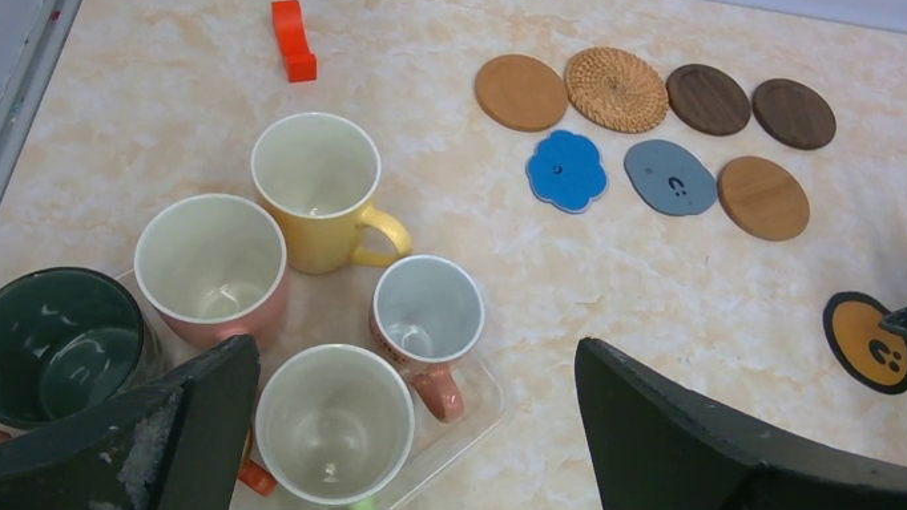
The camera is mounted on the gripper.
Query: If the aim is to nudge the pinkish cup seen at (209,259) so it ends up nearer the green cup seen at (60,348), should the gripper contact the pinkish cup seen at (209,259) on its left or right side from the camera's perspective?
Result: right
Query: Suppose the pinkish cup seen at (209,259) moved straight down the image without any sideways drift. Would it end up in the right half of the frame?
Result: no
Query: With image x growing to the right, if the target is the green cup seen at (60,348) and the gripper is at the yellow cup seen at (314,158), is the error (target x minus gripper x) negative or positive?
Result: negative
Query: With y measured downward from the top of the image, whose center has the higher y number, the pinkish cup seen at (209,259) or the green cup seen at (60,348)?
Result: the green cup
